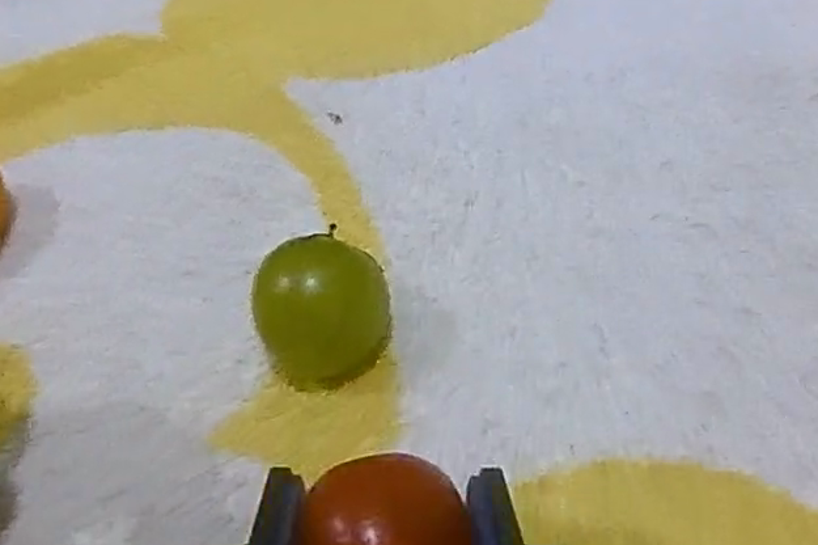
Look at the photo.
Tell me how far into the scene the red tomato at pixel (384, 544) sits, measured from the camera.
Roughly 10.6 centimetres

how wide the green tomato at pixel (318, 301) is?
Roughly 2.8 centimetres

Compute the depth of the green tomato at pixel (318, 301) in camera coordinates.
Roughly 16.3 centimetres

